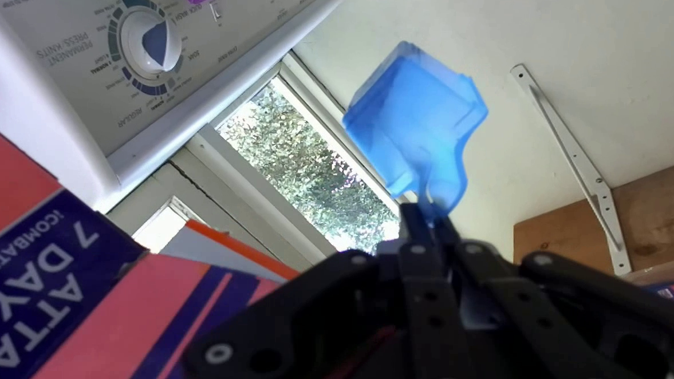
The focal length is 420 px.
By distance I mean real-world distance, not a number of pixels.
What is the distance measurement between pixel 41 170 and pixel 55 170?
24.8cm

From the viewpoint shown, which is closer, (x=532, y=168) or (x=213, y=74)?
(x=213, y=74)

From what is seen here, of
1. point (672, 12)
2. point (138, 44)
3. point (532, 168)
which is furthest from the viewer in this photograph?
point (532, 168)

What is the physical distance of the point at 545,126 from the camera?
938 millimetres

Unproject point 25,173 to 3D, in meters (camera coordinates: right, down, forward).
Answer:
(-0.105, -0.006, 0.144)

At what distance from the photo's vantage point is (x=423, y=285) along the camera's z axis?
3.98 inches

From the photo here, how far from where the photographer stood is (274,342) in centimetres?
9.0

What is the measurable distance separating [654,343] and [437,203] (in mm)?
74

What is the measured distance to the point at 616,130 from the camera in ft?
2.952

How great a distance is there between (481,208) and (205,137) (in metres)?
0.742

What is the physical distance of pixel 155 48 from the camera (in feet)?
1.274

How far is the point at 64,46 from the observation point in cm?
32.9

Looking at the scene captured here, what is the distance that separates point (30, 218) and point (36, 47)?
0.239 meters

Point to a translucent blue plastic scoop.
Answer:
[416, 108]

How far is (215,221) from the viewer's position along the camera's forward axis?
741mm

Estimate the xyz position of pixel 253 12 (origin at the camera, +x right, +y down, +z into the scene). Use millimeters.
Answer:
(-112, -238, 564)

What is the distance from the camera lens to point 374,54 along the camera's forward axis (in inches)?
37.73

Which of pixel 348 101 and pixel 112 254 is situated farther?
pixel 348 101
